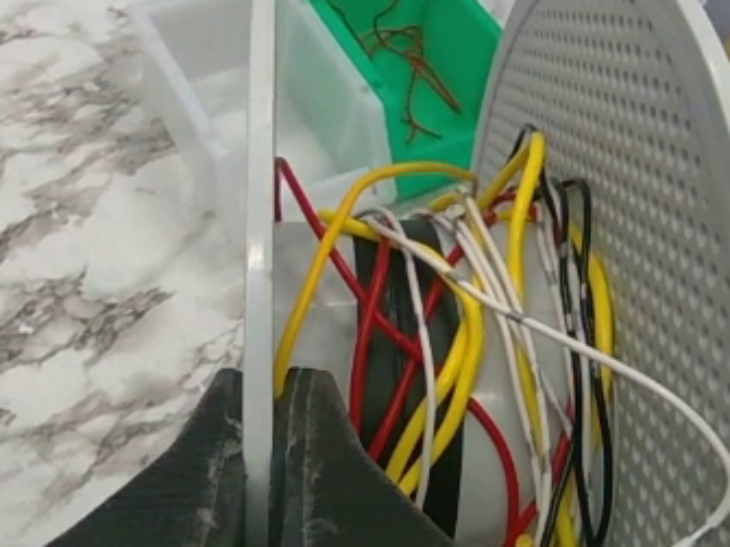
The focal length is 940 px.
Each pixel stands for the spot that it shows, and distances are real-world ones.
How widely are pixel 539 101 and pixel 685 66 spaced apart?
62 millimetres

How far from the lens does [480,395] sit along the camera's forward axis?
16.3 cm

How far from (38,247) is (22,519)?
179mm

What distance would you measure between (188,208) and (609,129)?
50.0 cm

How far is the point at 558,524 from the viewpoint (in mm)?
159

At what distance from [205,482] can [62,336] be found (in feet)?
1.649

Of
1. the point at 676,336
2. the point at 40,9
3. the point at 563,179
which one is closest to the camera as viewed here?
the point at 676,336

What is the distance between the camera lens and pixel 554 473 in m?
0.161

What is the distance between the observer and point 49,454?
0.528 metres

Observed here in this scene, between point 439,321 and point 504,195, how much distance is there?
3.9 cm

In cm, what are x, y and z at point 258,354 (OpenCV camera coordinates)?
(-1.3, 1.0, 11.5)

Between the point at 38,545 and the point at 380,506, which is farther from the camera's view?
the point at 38,545

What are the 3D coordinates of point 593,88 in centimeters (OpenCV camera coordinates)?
(4.2, -3.4, 17.5)

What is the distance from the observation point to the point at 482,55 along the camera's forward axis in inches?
27.42

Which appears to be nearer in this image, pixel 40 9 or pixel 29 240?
pixel 29 240

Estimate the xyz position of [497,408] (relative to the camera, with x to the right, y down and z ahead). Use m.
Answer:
(0.022, 0.023, 0.162)

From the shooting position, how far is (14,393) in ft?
1.781

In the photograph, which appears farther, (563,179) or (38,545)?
(38,545)

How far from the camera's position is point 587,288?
0.546 ft

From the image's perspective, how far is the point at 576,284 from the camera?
0.547 feet

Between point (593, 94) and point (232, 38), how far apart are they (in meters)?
0.548

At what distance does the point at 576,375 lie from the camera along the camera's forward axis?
0.159 metres

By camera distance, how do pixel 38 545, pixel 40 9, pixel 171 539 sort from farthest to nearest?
pixel 40 9 > pixel 38 545 > pixel 171 539
